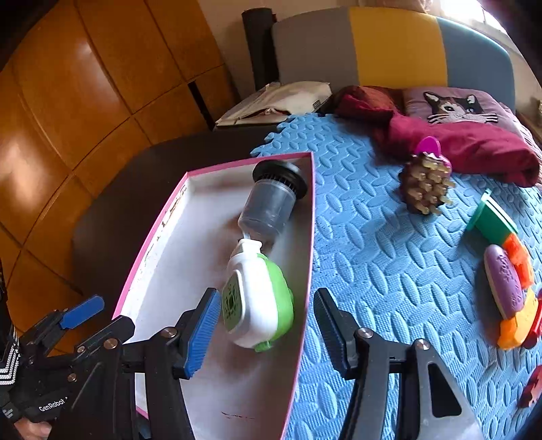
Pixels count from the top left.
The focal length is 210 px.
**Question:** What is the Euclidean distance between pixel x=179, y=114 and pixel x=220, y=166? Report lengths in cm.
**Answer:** Roughly 94.6 cm

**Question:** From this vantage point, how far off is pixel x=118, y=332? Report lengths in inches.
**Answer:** Roughly 4.3 in

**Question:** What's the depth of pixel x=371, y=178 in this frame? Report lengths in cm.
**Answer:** Roughly 22.2 cm

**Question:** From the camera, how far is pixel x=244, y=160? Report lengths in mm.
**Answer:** Roughly 265 mm

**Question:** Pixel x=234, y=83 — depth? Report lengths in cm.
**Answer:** Roughly 115.0 cm

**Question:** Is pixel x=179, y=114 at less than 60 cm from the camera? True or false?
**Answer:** False

